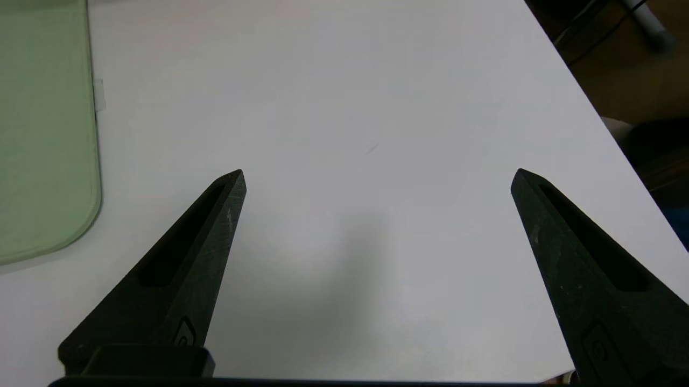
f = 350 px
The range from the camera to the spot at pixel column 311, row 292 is 9.0 in.
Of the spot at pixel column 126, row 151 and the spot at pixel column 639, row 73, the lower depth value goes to the spot at pixel column 126, row 151.
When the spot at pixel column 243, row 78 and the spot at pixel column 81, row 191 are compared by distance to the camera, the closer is the spot at pixel column 81, row 191.
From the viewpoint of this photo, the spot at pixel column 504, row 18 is 13.0 in away.
